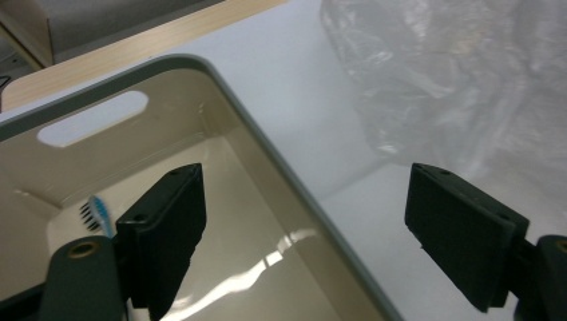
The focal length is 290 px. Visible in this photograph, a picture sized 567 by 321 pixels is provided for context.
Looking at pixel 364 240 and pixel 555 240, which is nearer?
pixel 555 240

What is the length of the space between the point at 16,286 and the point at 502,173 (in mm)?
379

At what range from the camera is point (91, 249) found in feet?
0.207

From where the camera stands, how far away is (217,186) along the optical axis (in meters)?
0.257

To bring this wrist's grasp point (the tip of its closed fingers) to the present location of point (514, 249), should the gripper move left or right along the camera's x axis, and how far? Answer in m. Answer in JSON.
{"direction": "right", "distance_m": 0.043}

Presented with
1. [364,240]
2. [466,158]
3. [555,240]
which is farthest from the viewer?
[466,158]

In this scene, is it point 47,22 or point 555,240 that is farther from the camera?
point 47,22

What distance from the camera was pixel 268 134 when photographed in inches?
11.34

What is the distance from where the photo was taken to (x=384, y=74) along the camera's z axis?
0.317 metres

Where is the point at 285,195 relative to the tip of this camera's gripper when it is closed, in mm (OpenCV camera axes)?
(-8, 15, 69)

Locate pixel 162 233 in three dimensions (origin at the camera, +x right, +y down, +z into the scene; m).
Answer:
(-0.029, 0.017, 0.069)

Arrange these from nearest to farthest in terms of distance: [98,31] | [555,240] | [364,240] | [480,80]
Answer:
[555,240] < [364,240] < [480,80] < [98,31]

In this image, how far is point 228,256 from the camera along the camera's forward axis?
0.737 ft

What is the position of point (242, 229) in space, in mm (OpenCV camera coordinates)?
(-33, 55, 235)

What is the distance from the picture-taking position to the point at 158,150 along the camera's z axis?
10.79 inches

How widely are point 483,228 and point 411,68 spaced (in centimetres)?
29.0

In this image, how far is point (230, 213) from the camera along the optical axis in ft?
0.797

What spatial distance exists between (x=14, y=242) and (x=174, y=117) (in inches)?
5.84

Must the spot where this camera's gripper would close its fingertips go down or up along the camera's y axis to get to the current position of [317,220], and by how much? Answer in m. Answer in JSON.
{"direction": "down", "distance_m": 0.024}

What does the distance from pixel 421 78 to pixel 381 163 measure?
11.9 cm

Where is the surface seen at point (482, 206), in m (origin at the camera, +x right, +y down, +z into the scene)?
(0.048, 0.011, 0.070)

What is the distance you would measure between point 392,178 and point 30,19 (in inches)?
77.97

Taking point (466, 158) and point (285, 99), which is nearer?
point (466, 158)

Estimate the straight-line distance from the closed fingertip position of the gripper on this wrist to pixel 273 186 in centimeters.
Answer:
8.7

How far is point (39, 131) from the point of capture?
215 mm

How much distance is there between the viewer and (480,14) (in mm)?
359

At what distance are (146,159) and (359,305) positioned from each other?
220 millimetres
